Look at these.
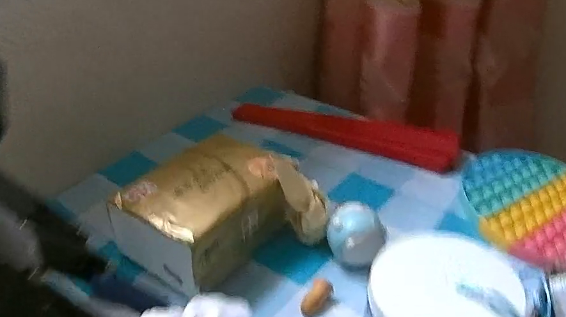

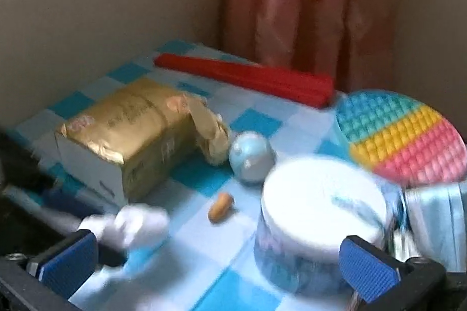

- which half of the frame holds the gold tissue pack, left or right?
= left
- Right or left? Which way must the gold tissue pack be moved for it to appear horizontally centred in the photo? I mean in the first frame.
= right
